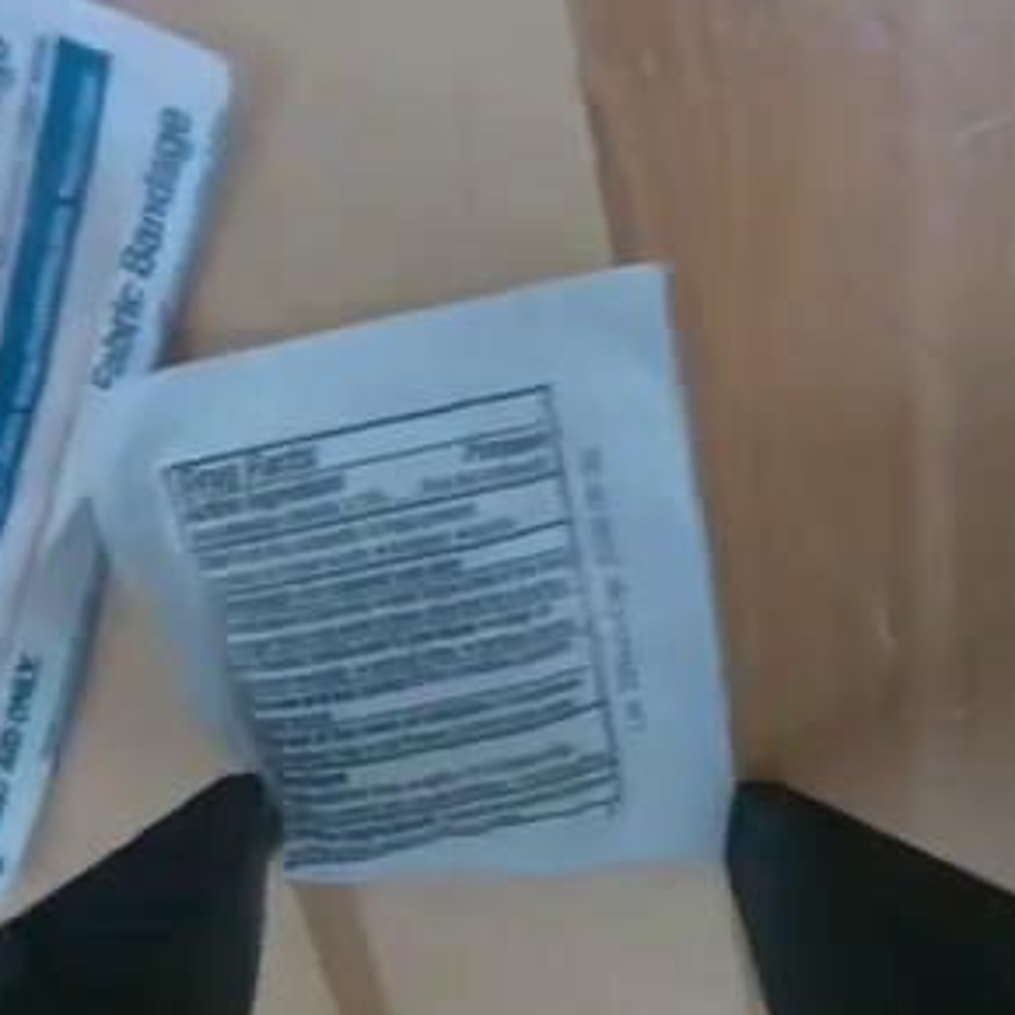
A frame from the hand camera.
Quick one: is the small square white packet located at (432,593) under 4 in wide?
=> Yes.
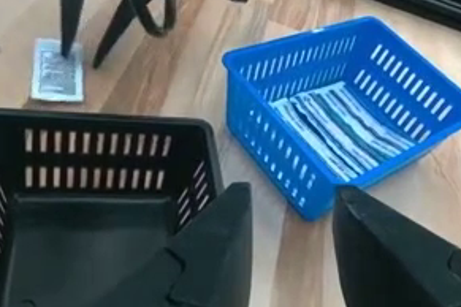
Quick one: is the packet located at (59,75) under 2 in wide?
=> Yes.
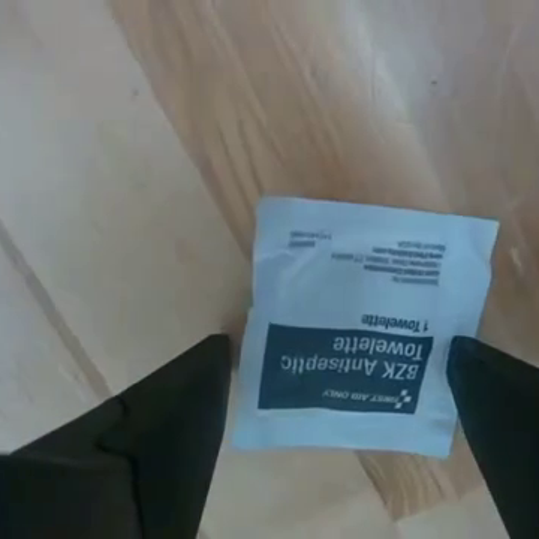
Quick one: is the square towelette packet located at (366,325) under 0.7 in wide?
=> No.
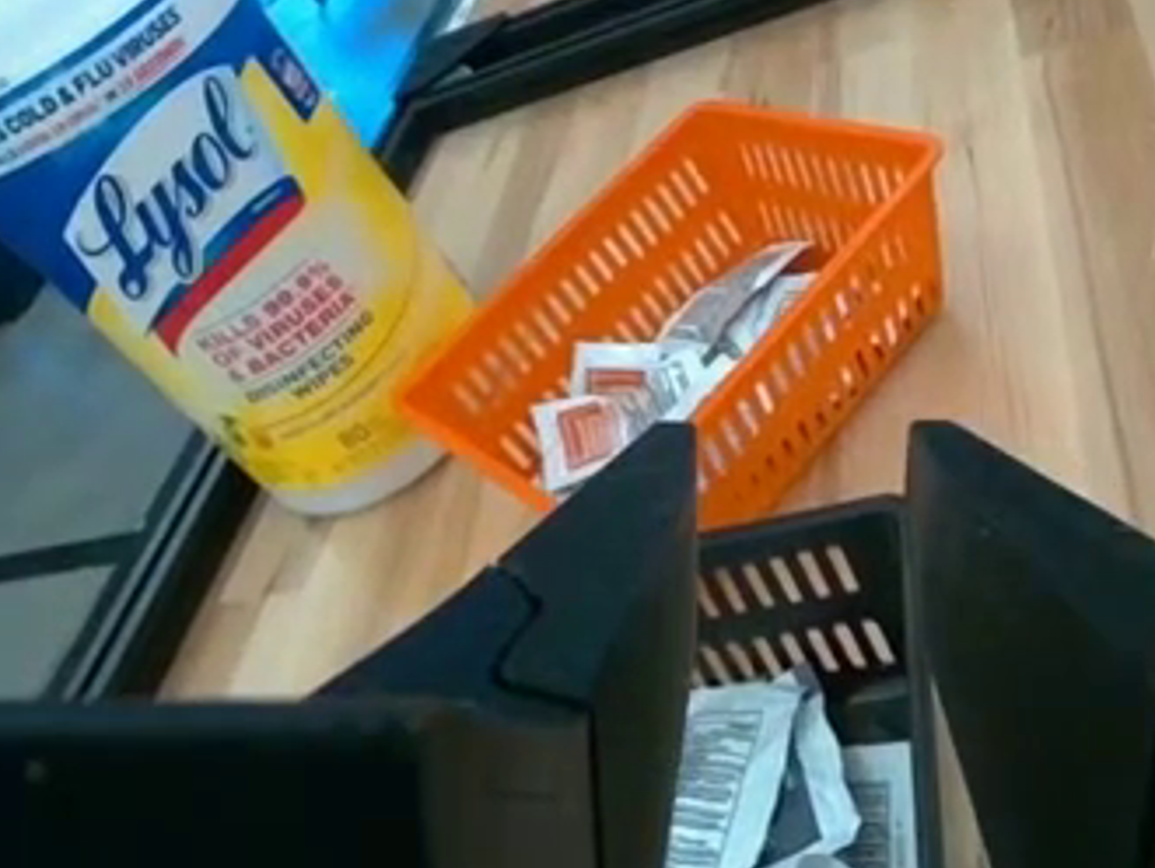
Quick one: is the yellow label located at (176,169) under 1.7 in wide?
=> No.
